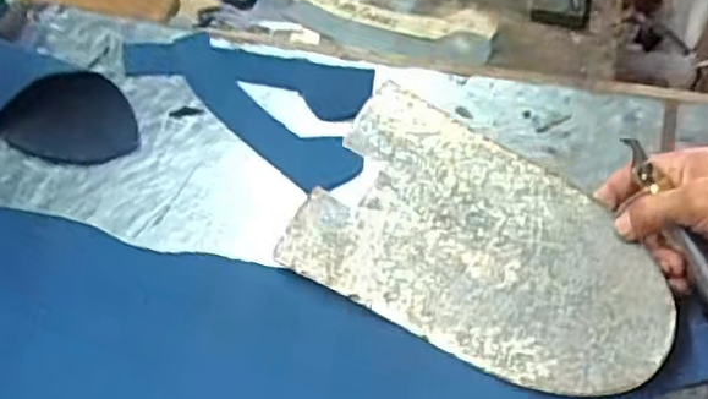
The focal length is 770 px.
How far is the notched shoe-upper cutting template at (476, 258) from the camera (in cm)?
52.2
